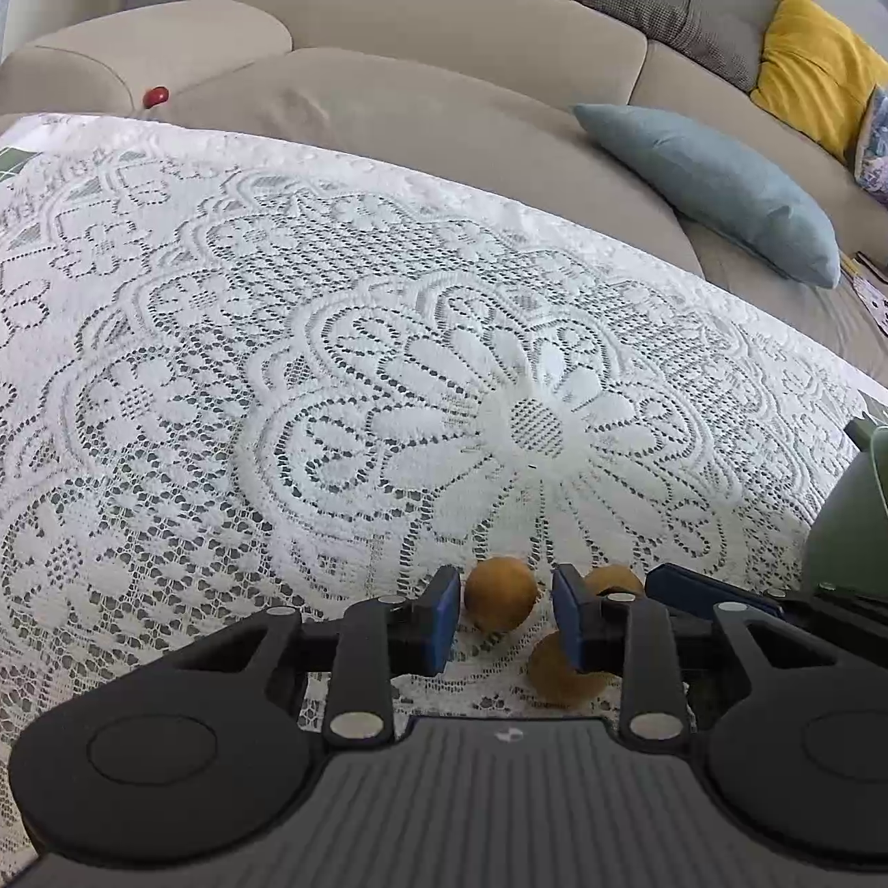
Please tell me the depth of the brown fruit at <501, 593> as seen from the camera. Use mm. It's about 160 mm away.
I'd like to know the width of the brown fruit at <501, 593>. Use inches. roughly 1.0 in
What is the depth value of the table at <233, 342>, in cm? I'd say 20.3 cm.
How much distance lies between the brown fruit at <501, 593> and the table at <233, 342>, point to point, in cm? About 16.1 cm, straight-line.
